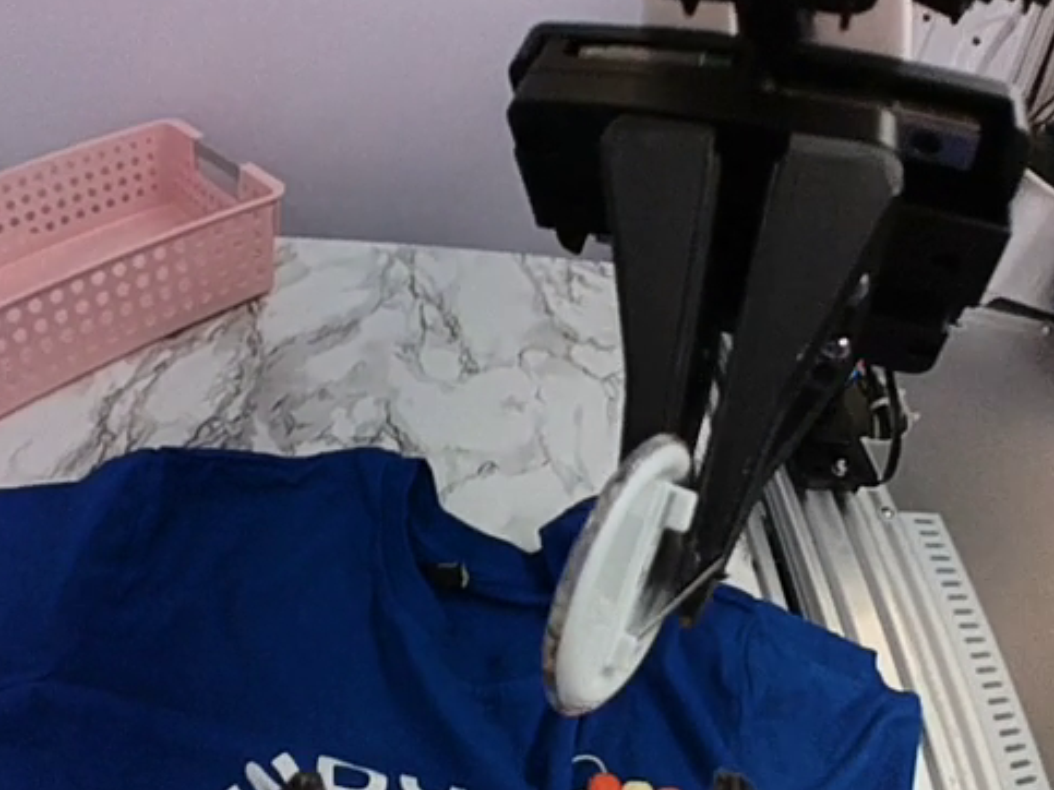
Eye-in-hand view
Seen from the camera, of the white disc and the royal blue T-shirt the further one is the royal blue T-shirt.
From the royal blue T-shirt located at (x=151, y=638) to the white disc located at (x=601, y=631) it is 29.7 cm.
